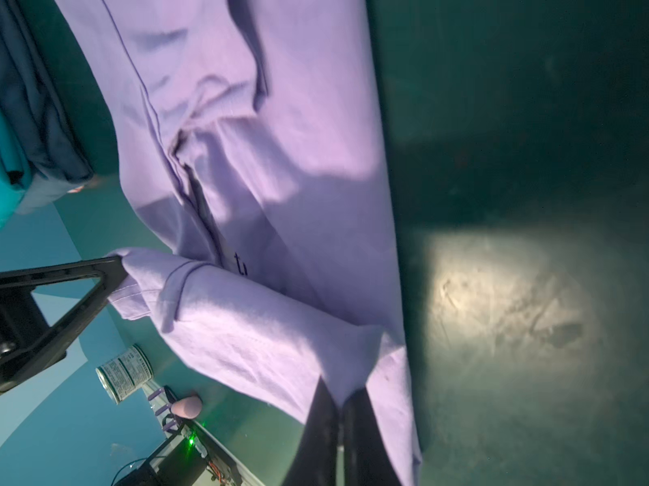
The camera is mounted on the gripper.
**Question:** How far away from the viewer does the surface at 403,462 sit?
**Answer:** 6.2 inches

**Question:** Looking at this photo, what's the depth of the surface at 335,236?
**Answer:** 5.0 inches

**Question:** What distance is the surface at 434,135 from the camera at?
**Answer:** 3.7 inches

**Question:** how far apart the surface at 479,62 and the surface at 403,462
**Answer:** 7.2 inches

**Question:** How far away does the surface at 611,292 sit from the point where this was shot?
**Answer:** 3.2 inches

**Question:** Tell me if the surface at 416,35 is beyond 7 inches from the camera. (Y/N)
**Answer:** N

**Question:** Measured from the camera, is the surface at 287,147 farther than the surface at 479,62? (Y/N)
**Answer:** Y

